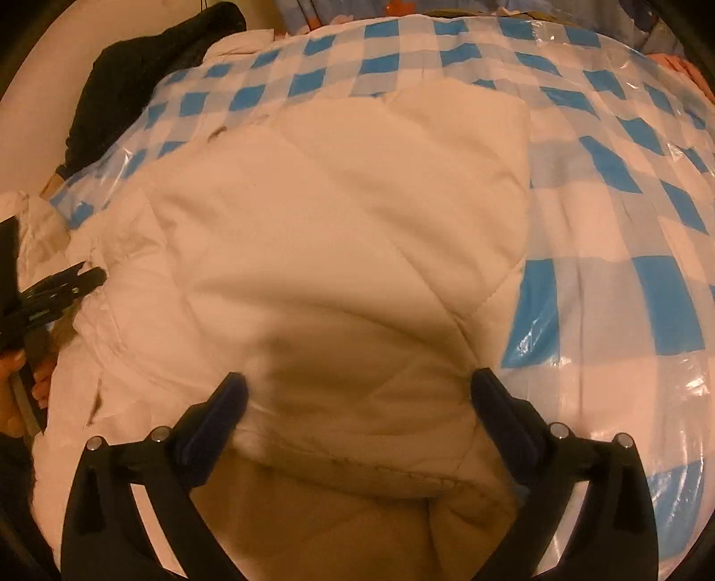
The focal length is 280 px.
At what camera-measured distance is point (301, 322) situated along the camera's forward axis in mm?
104

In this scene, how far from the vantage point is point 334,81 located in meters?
0.270

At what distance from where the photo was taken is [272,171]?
0.121 metres

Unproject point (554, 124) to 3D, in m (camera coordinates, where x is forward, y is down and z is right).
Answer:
(0.145, -0.140, 0.156)

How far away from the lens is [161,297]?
12.1cm

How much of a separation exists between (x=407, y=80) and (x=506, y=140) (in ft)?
0.670

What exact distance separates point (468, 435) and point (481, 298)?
0.055 m

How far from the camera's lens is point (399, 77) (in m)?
0.232

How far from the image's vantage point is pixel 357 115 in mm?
119

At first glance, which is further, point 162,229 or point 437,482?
point 162,229

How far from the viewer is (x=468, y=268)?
102mm

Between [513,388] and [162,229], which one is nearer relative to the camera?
[513,388]

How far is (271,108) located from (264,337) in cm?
33.6

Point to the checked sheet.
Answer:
[634,286]

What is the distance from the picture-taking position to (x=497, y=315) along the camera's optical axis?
10.2 cm

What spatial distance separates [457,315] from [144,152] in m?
0.518

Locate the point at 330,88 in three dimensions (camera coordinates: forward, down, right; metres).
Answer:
(0.267, -0.262, -0.036)
